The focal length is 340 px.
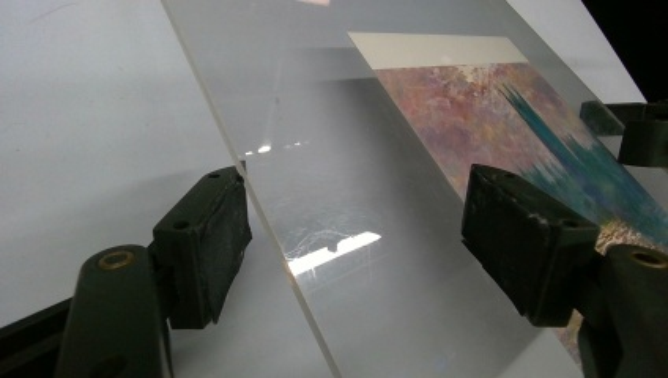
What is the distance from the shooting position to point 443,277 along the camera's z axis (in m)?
0.145

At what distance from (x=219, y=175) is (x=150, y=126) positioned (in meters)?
0.046

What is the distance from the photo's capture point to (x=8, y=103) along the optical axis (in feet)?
0.331

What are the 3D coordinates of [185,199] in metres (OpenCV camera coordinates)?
(-0.035, 0.002, 0.079)

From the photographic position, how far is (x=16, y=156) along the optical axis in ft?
0.318

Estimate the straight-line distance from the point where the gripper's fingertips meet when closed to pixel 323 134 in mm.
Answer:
46

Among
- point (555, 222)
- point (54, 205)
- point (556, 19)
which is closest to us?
point (555, 222)

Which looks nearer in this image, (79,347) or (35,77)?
(79,347)

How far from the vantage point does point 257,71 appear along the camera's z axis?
5.91 inches

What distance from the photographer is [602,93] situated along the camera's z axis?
35.9 centimetres

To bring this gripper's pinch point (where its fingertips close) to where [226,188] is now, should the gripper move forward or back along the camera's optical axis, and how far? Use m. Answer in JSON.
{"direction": "back", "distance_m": 0.023}

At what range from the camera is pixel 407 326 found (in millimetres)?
131

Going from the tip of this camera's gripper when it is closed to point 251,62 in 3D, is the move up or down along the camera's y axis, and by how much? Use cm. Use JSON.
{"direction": "up", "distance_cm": 5.1}

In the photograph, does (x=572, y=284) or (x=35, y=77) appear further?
(x=35, y=77)

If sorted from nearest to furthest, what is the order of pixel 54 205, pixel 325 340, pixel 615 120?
pixel 54 205, pixel 325 340, pixel 615 120

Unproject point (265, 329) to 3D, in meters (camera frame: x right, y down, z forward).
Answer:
(-0.023, 0.047, 0.113)

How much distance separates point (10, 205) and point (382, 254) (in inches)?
4.60

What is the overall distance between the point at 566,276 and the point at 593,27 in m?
0.513

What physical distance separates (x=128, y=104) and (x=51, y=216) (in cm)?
4.4

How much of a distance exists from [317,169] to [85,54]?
0.090m

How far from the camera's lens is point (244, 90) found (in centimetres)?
14.3

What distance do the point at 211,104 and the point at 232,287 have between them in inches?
2.76

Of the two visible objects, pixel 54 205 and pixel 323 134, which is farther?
pixel 323 134

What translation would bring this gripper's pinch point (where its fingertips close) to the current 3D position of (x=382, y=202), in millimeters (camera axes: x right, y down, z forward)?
(16, 10, 40)

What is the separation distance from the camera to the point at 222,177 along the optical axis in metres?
0.091

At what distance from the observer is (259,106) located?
0.473 ft

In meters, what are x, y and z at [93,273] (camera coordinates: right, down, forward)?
(-0.044, 0.015, 0.062)
